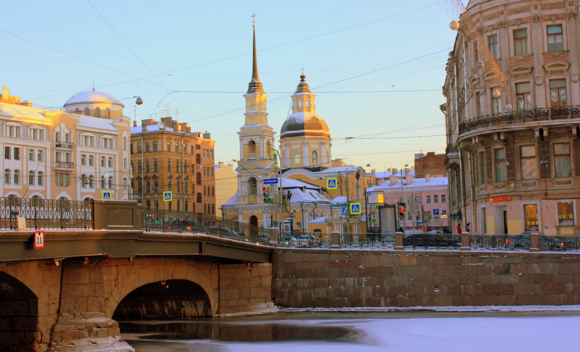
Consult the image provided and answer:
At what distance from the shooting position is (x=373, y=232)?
7769 cm

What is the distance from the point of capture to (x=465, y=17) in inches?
1554

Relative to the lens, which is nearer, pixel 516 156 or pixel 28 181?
pixel 516 156

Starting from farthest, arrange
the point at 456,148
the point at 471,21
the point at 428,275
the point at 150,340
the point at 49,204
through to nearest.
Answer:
1. the point at 456,148
2. the point at 471,21
3. the point at 428,275
4. the point at 150,340
5. the point at 49,204

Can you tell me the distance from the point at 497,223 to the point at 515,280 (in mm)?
7571

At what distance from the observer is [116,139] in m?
78.1

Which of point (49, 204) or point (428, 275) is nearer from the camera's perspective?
point (49, 204)

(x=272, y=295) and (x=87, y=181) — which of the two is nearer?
(x=272, y=295)

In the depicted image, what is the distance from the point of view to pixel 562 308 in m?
30.8

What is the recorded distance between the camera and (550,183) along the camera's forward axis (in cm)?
3719

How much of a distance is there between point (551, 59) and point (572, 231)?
882 cm

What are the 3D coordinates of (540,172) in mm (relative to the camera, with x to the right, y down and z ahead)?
(12784, -198, 37406)

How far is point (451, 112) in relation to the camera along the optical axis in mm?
58031

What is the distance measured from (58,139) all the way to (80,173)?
4110 millimetres

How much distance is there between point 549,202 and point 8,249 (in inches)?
1063

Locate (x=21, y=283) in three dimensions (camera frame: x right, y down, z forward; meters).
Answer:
(-7.96, 3.19, 21.67)

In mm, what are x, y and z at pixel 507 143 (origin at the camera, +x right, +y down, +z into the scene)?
(11352, -1714, 38156)

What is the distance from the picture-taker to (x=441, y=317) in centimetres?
2869

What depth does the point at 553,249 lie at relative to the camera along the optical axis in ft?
106

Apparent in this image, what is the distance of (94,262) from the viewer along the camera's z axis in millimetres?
23844

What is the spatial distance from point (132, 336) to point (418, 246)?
13.8 m

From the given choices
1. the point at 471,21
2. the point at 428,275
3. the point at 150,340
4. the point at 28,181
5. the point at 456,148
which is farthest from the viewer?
the point at 28,181

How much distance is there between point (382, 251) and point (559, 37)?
14.9 metres
